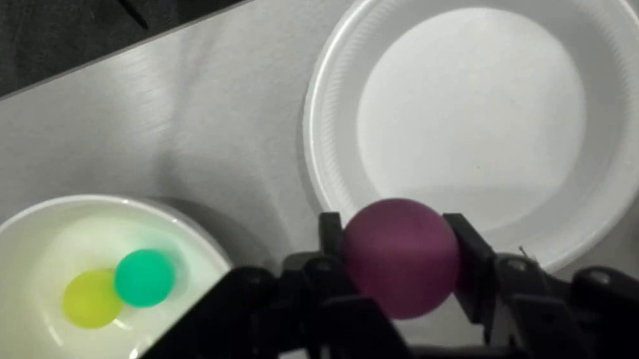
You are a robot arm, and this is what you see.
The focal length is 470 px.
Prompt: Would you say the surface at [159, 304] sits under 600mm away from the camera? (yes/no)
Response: Yes.

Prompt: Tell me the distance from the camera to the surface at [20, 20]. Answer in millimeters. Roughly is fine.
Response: 1026

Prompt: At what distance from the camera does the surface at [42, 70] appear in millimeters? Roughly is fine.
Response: 1047

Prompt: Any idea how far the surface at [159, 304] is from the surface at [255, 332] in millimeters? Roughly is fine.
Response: 255

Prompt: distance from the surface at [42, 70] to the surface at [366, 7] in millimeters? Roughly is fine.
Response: 1018

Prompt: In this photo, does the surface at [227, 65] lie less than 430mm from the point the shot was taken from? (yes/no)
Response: Yes.

